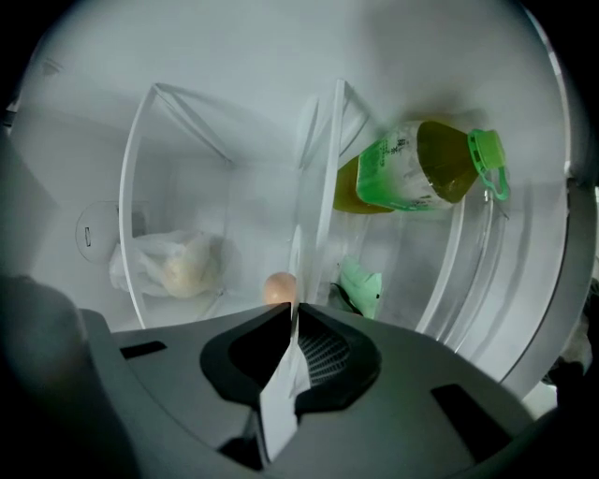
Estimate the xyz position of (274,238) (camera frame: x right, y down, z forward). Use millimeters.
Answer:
(-69, 4, 390)

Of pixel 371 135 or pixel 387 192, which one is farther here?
pixel 371 135

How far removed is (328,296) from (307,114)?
42.3cm

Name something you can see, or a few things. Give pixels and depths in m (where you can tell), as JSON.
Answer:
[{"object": "green bottle", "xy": [411, 169], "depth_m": 0.101}, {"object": "plate", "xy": [295, 268]}, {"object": "green packet", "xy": [360, 281], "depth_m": 0.278}, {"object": "egg", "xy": [278, 287]}, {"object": "plastic bag", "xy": [178, 268], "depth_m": 0.219}]

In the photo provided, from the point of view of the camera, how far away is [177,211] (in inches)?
13.59

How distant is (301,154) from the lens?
27.6 cm

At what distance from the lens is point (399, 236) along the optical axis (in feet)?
1.257

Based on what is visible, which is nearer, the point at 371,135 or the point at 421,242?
the point at 371,135

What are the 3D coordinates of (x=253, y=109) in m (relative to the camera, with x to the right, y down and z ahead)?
(-0.060, -0.166, 0.143)

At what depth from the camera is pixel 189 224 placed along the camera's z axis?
1.170 feet

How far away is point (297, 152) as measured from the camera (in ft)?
0.894

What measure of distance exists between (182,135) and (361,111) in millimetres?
299

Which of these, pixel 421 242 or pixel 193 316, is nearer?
pixel 193 316

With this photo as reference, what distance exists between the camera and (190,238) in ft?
0.850

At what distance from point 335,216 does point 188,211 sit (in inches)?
16.78

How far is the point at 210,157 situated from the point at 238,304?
423 mm

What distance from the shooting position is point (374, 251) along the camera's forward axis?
0.388 m

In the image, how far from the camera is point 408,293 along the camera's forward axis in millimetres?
331
